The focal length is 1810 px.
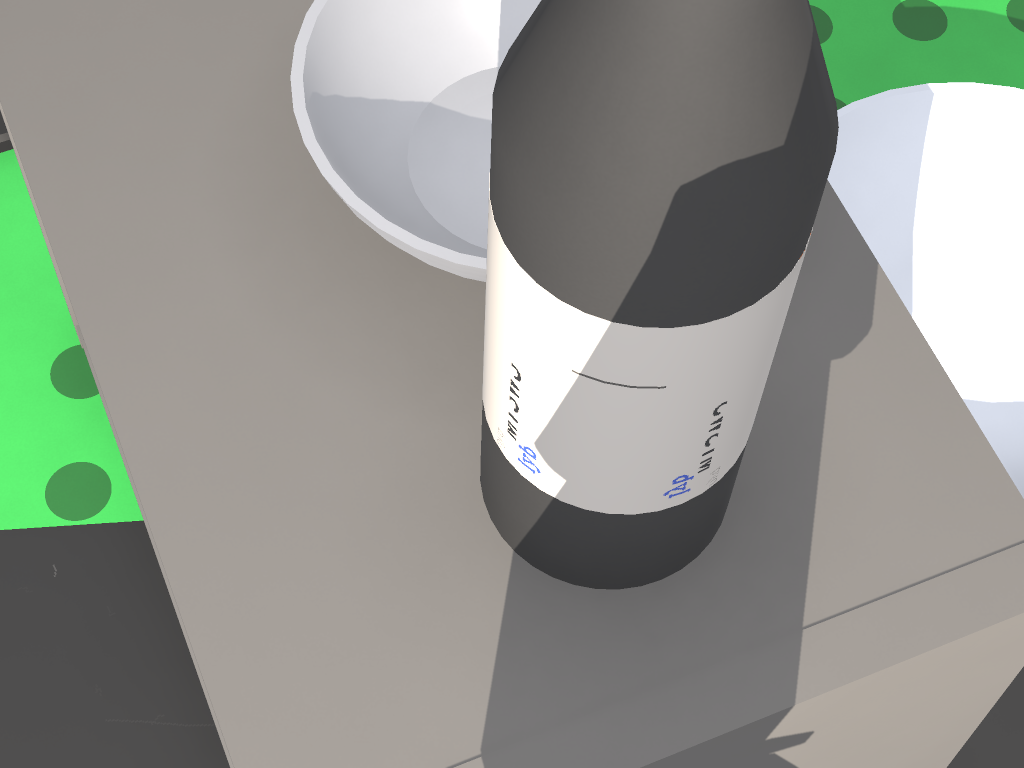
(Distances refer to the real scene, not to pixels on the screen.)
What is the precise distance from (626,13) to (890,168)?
437mm

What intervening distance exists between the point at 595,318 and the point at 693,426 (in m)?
0.045

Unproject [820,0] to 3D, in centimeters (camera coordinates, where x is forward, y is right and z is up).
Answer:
(75.5, 12.9, 16.0)

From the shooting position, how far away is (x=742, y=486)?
16.98 inches

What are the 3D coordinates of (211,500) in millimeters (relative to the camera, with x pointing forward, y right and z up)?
(425, -71, -27)

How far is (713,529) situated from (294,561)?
0.097 metres

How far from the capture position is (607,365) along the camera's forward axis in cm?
33.0

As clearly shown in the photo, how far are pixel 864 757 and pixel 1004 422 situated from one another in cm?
21.1

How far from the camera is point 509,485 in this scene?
0.397 metres

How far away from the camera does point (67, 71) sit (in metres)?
0.488

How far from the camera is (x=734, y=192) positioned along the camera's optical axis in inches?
11.46

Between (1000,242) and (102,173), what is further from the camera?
(1000,242)

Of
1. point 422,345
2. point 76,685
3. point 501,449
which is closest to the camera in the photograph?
point 501,449

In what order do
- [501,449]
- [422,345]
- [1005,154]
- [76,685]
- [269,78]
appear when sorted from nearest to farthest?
[501,449], [422,345], [269,78], [76,685], [1005,154]

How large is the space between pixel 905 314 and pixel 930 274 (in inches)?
9.25

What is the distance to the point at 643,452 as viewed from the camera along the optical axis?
0.358 m

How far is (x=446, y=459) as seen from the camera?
17.02 inches

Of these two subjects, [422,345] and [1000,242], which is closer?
[422,345]

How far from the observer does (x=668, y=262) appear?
29.9cm

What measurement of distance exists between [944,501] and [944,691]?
0.053 metres

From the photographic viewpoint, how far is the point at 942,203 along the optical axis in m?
0.694

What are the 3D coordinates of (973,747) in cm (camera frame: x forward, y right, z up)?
(59.6, 15.2, -12.0)

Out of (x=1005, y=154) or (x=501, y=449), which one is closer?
(x=501, y=449)
